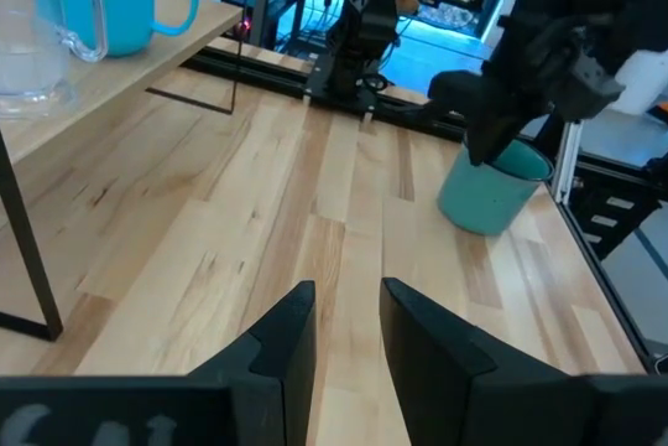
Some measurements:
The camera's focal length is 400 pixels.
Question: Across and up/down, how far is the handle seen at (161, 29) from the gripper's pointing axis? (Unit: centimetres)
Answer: Left 13.2 cm, up 9.6 cm.

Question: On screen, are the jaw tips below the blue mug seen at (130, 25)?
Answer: Yes.

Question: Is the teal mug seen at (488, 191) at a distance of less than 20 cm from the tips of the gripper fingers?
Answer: No.

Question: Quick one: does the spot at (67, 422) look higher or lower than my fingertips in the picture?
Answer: Lower.

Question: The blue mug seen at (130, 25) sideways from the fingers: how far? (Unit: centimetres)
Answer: Left 14.8 cm.

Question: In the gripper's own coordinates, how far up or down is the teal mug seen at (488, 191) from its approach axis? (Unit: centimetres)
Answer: Down 6.3 cm.

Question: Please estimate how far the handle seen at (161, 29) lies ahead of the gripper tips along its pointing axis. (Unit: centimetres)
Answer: 26.3 cm.

